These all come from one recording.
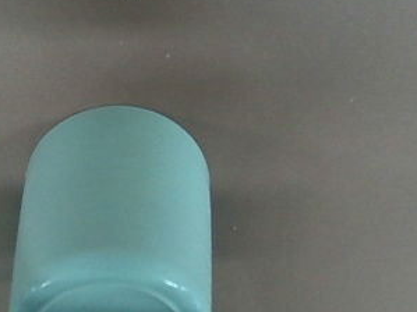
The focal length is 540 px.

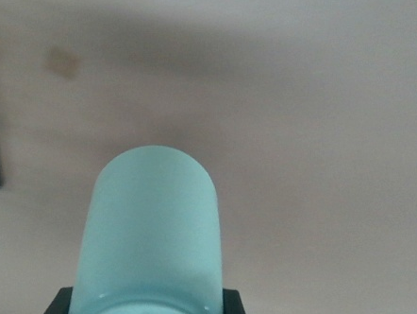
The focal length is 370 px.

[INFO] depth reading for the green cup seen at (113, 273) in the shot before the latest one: 0.133 metres
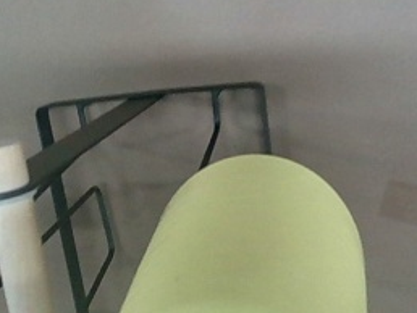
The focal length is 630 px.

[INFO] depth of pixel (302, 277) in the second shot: 0.455 metres
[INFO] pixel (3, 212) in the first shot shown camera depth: 0.213 metres
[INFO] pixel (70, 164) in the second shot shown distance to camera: 0.382 metres
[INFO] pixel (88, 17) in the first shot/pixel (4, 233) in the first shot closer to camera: Pixel (88, 17) in the first shot
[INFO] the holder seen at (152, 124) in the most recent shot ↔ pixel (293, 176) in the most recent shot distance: 0.200 metres
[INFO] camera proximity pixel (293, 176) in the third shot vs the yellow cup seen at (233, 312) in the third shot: The yellow cup seen at (233, 312) in the third shot
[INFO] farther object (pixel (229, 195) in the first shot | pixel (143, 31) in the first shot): Pixel (229, 195) in the first shot
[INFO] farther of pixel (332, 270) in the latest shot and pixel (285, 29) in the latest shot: Pixel (285, 29) in the latest shot
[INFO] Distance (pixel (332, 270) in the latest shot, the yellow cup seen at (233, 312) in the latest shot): 0.033 metres
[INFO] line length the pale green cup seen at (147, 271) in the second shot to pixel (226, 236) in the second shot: 0.312 metres
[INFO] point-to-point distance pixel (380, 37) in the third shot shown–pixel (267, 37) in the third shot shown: 0.062 metres
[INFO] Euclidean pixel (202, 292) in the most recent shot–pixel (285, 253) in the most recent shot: 0.023 metres
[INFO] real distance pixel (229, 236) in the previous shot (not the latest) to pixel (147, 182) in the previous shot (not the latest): 0.279 metres
